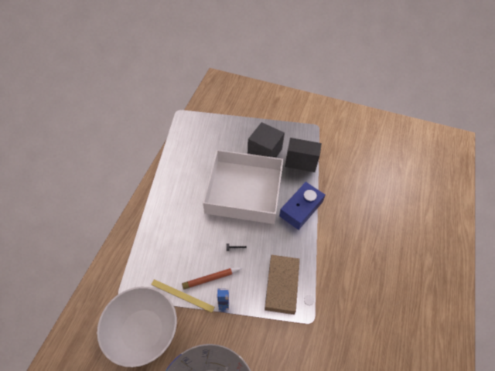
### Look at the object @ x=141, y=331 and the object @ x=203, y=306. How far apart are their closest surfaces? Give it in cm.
2.6 centimetres.

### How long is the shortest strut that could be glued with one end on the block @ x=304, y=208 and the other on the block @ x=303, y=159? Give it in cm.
5.0 centimetres.

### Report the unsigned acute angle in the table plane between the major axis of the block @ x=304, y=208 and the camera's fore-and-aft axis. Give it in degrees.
38°.

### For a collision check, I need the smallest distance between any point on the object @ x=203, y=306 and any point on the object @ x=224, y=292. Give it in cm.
0.7 centimetres.

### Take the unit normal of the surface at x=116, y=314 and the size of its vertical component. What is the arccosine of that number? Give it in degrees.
50°.

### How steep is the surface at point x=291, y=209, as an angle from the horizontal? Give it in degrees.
1°.

